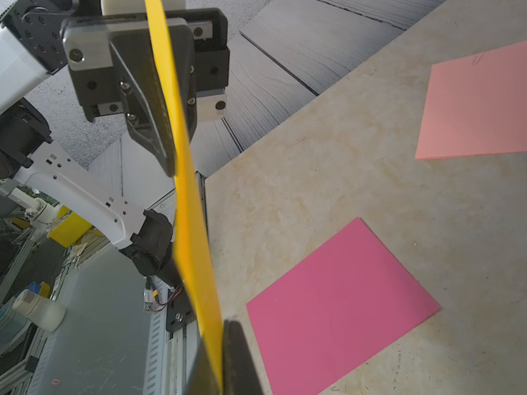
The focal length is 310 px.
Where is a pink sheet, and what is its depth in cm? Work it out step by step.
Pixel: (347, 301)
Opposite edges: (263, 359), (399, 263)
Size in pixels = sqrt((399 - 263)^2 + (359 - 263)^2) = 166 px
Actual size: about 20.3 cm
Distance from the camera = focal length * actual size / size in pixels = 310 * 20.3 / 166 = 37.9 cm
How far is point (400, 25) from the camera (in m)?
0.680
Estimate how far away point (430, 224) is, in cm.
37.2
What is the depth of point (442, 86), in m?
0.497
